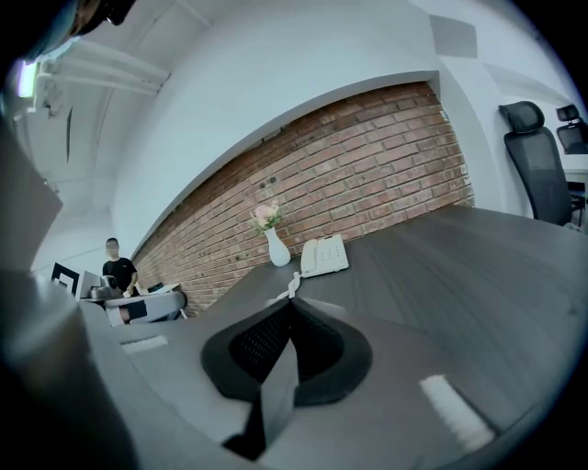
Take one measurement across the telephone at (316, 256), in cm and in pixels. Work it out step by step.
Real size ≈ 16.9 cm
Edges: (301, 260), (344, 251)
Size in the image = √((344 − 301)² + (260 − 251)²) = 44 px
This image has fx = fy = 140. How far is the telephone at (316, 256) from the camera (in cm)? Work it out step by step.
Distance = focal length × real size / size in the image = 140 × 16.9 / 44 = 53.8 cm
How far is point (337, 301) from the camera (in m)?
0.323
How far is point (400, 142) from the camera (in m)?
0.523
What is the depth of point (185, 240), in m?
1.120
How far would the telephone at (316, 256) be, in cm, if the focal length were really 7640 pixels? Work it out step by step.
Distance = focal length × real size / size in the image = 7640 × 16.9 / 44 = 2934.5 cm
